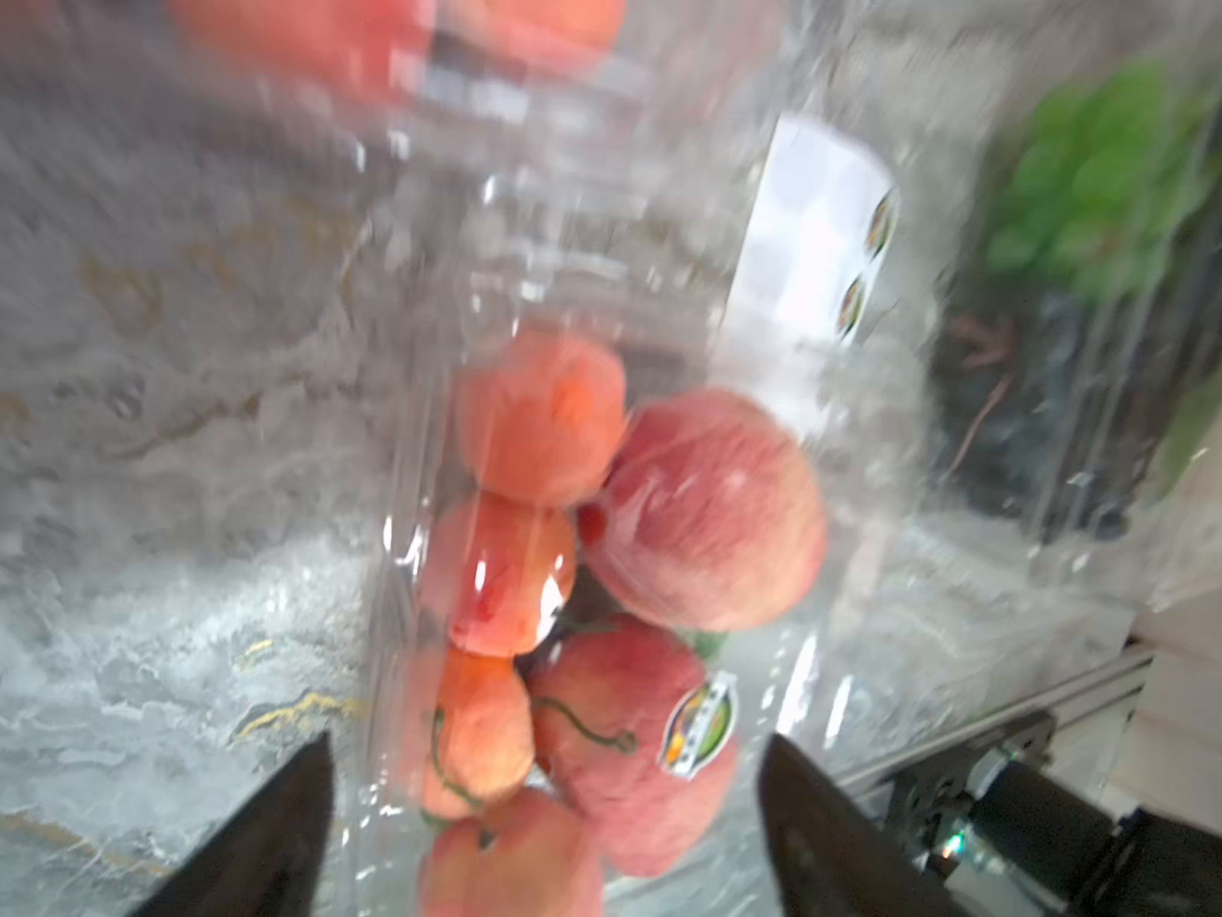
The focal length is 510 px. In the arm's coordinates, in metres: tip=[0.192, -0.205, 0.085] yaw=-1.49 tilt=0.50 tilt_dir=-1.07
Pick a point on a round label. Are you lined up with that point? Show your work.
Round label: pixel (696, 723)
Spot straight below the gripper: (438, 581)
Offset right in the picture ≈ 0.058 m
Offset up in the picture ≈ -0.029 m
Picture right, in the arm's axes = (cos(yaw), sin(yaw)) = (cos(-1.49), sin(-1.49)) = (0.081, -0.997)
Picture up, in the arm's axes = (-sin(yaw), cos(yaw)) = (0.997, 0.081)
Move = offset right × picture right + offset up × picture up = 0.058 × (0.081, -0.997) + (-0.029) × (0.997, 0.081) = (-0.024, -0.060) m
Goal = tip + move = (0.192, -0.205) + (-0.024, -0.060) = (0.168, -0.265) m
Length of the move = √((-0.024)² + (-0.060)²) = 0.065 m
Lined up (within 0.02 m)? 0.065 ≥ 0.02, so no
